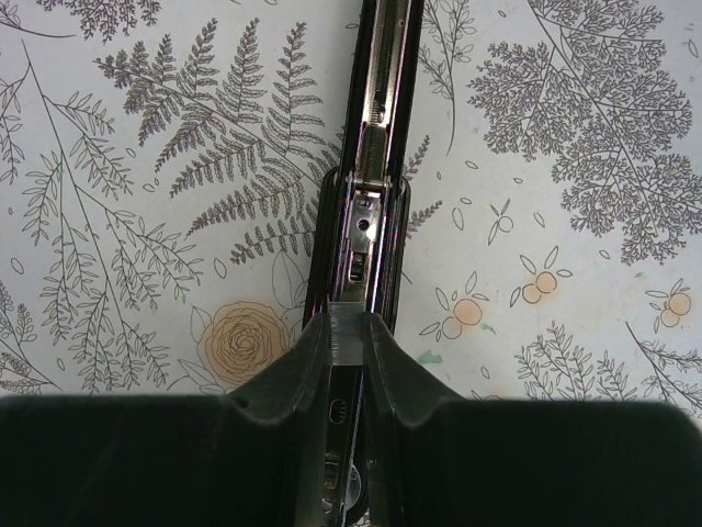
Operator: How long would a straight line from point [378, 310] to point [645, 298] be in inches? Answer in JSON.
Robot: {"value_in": 4.8}
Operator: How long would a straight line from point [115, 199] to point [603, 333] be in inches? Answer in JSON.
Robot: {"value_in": 8.7}
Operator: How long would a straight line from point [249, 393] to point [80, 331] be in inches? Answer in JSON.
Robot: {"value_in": 5.9}
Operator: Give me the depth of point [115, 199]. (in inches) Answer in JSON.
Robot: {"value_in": 7.3}
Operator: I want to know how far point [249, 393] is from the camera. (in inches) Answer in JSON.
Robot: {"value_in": 3.1}
